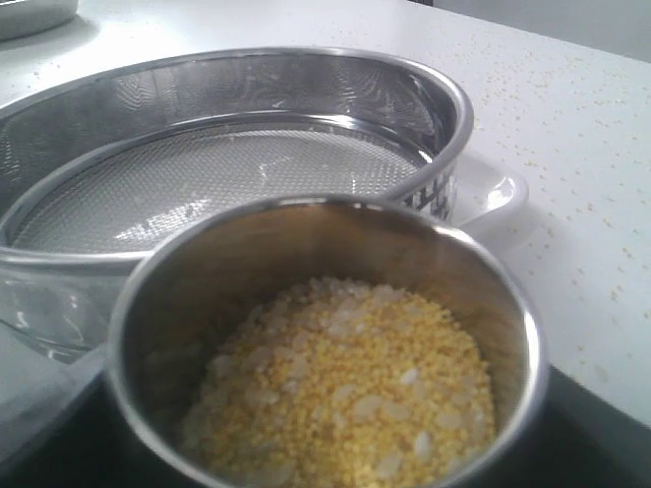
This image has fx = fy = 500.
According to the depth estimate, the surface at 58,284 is 13 centimetres from the camera.
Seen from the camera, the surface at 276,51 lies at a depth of 29 centimetres.
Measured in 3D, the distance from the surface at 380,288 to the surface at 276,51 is 22 centimetres.
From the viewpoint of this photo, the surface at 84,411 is 7 centimetres away.
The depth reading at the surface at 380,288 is 11 centimetres.
